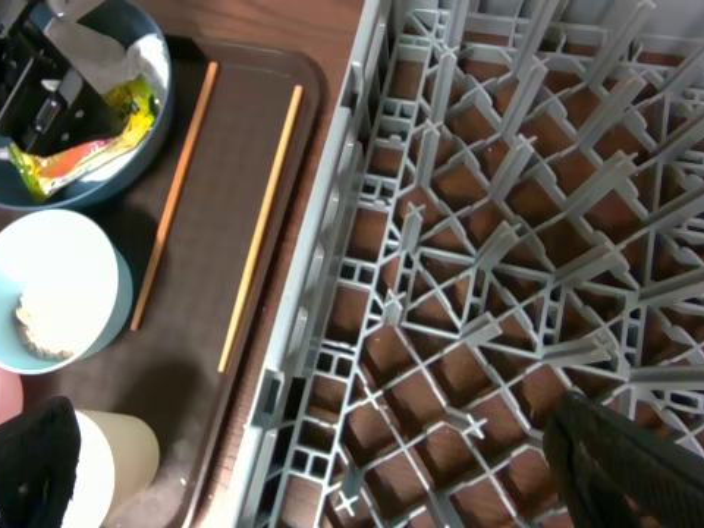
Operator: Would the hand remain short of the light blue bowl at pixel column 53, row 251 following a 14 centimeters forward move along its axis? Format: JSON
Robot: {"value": true}
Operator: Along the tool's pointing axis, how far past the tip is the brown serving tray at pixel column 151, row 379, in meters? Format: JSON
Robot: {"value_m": 0.218}
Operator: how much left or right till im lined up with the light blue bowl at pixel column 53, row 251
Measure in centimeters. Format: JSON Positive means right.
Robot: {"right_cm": -20.0}
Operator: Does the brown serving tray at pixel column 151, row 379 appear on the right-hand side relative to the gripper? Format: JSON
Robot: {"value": false}
